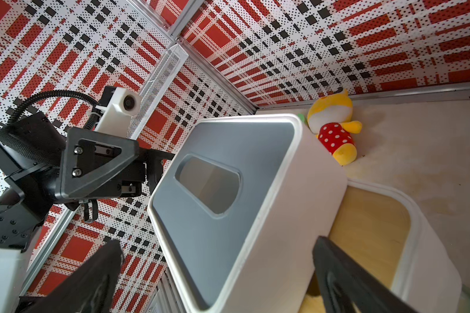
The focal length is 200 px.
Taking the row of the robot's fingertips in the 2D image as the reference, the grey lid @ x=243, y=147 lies above it.
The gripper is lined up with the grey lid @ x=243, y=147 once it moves 2.2 centimeters right and 1.7 centimeters up.
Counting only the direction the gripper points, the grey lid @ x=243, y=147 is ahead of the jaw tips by 6.8 centimeters.
